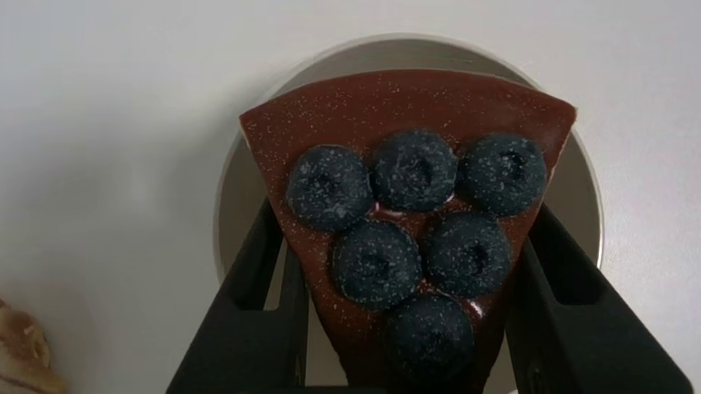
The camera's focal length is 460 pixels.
sensor-to-point (152, 254) distance:
0.21 metres.
sensor-to-point (25, 366) distance:
0.17 metres.
sensor-to-point (238, 55) distance:
0.22 metres.
sensor-to-point (322, 122) distance:
0.08 metres.
sensor-to-point (61, 7) distance:
0.22 metres.
